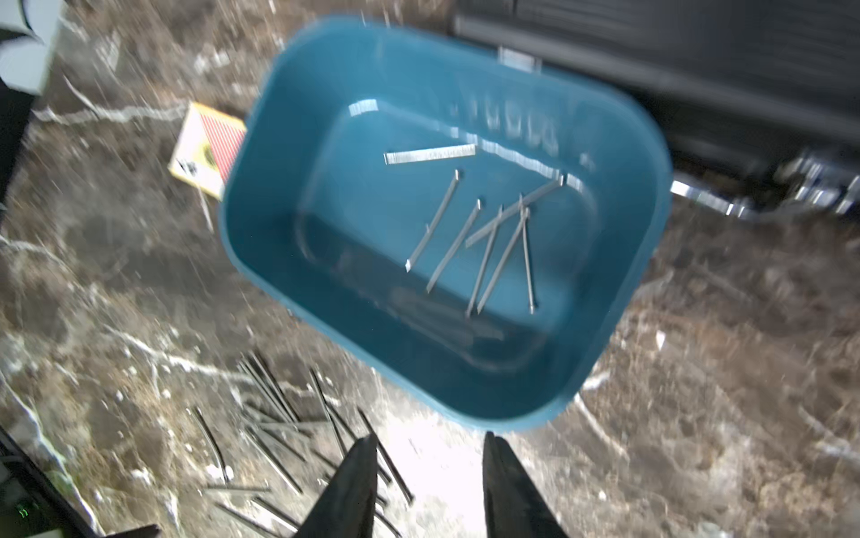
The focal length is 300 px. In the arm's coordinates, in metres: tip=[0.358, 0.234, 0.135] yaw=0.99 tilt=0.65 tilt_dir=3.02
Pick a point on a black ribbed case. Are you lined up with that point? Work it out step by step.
Black ribbed case: at (697, 57)
Spot straight below the gripper: (472, 388)
Offset right in the picture: about 0.105 m
Offset up in the picture: about 0.147 m
Picture right, in the arm's axes = (cos(yaw), sin(yaw)) = (cos(0.99), sin(0.99)) = (0.549, 0.836)
Picture up, in the arm's axes = (-sin(yaw), cos(yaw)) = (-0.836, 0.549)
Move = offset right * picture right + offset up * picture up = 0.105 * (0.549, 0.836) + 0.147 * (-0.836, 0.549) = (-0.065, 0.168) m
Target = tip + move = (0.358, 0.234) + (-0.065, 0.168) = (0.293, 0.402) m
Distance to move = sqrt((-0.065)^2 + 0.168^2) = 0.180 m
Lined up (within 0.02 m)? 0.180 >= 0.02, so no
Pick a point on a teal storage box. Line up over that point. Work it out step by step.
Teal storage box: at (278, 140)
Spot straight below the gripper: (472, 388)
Offset right in the picture: about -0.143 m
Offset up in the picture: about 0.157 m
Picture right, in the arm's axes = (cos(yaw), sin(yaw)) = (cos(0.99), sin(0.99)) = (0.549, 0.836)
Picture up, in the arm's axes = (-sin(yaw), cos(yaw)) = (-0.836, 0.549)
Move = offset right * picture right + offset up * picture up = -0.143 * (0.549, 0.836) + 0.157 * (-0.836, 0.549) = (-0.210, -0.033) m
Target = tip + move = (0.358, 0.234) + (-0.210, -0.033) = (0.148, 0.201) m
Distance to move = sqrt((-0.210)^2 + (-0.033)^2) = 0.213 m
Lined up to begin with (within 0.02 m)? 0.213 >= 0.02, so no
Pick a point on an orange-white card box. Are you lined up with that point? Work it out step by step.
Orange-white card box: at (209, 149)
Spot straight below the gripper: (472, 388)
Offset right in the picture: about -0.243 m
Offset up in the picture: about 0.175 m
Picture right, in the arm's axes = (cos(yaw), sin(yaw)) = (cos(0.99), sin(0.99)) = (0.549, 0.836)
Picture up, in the arm's axes = (-sin(yaw), cos(yaw)) = (-0.836, 0.549)
Move = offset right * picture right + offset up * picture up = -0.243 * (0.549, 0.836) + 0.175 * (-0.836, 0.549) = (-0.280, -0.107) m
Target = tip + move = (0.358, 0.234) + (-0.280, -0.107) = (0.078, 0.127) m
Distance to move = sqrt((-0.280)^2 + (-0.107)^2) = 0.300 m
Lined up (within 0.02 m)? 0.300 >= 0.02, so no
